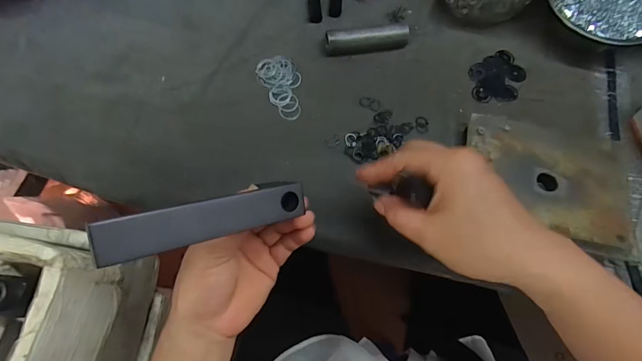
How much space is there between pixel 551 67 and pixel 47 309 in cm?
52.3

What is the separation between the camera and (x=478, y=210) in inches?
8.22

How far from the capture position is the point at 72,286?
0.799 feet

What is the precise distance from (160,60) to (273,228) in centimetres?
24.5

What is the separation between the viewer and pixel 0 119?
35.2 cm

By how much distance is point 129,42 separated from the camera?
0.40 m

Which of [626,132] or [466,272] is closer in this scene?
[466,272]

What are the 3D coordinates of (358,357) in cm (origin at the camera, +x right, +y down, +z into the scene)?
(4.3, 20.1, 40.4)

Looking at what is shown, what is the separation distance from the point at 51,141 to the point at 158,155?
0.10 meters

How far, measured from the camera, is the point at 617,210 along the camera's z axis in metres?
0.33

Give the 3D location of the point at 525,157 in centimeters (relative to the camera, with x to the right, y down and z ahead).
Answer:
(20.1, -2.2, 34.9)

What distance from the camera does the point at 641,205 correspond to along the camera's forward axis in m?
0.34

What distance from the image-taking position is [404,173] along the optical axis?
0.24m

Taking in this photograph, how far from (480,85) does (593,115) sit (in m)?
0.12

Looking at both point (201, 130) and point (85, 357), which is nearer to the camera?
point (85, 357)

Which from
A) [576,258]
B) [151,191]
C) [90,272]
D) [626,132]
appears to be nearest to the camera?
[576,258]

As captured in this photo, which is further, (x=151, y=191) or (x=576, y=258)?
(x=151, y=191)

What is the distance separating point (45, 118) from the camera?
1.163ft

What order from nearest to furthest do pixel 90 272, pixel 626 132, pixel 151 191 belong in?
pixel 90 272 → pixel 151 191 → pixel 626 132

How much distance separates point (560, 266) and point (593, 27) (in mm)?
320

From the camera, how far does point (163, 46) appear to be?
404 mm

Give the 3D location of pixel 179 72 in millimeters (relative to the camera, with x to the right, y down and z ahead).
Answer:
(-156, -119, 392)

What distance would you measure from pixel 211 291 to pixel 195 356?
0.166 feet
